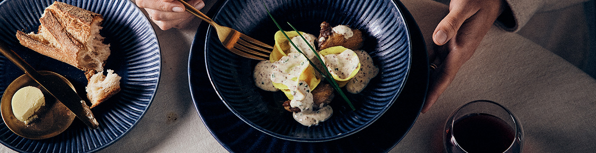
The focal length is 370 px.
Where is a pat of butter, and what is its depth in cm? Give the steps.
Location: (27, 103)
Endpoints: (18, 120), (35, 87)
Span in the image = √((35 - 18)² + (120 - 87)²) = 37 px
Real span ≈ 4.4 cm
Depth = focal length · real span / span in the image = 370 · 4.4 / 37 = 44.0 cm
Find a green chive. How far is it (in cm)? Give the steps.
Location: (326, 70)
Endpoints: (272, 16), (354, 109)
Span in the image = √((354 - 272)² + (109 - 16)²) = 124 px
Real span ≈ 13.4 cm
Depth = focal length · real span / span in the image = 370 · 13.4 / 124 = 40.0 cm
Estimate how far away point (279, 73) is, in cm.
42.8
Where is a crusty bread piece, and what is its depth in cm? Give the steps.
Location: (102, 87)
Endpoints: (89, 99), (117, 74)
Span in the image = √((117 - 89)² + (99 - 74)²) = 38 px
Real span ≈ 4.5 cm
Depth = focal length · real span / span in the image = 370 · 4.5 / 38 = 43.8 cm
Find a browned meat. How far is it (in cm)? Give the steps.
Location: (338, 38)
Endpoints: (319, 35), (362, 41)
Span in the image = √((362 - 319)² + (41 - 35)²) = 43 px
Real span ≈ 5.1 cm
Depth = focal length · real span / span in the image = 370 · 5.1 / 43 = 43.9 cm
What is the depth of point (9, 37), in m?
0.479
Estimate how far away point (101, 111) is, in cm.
44.7
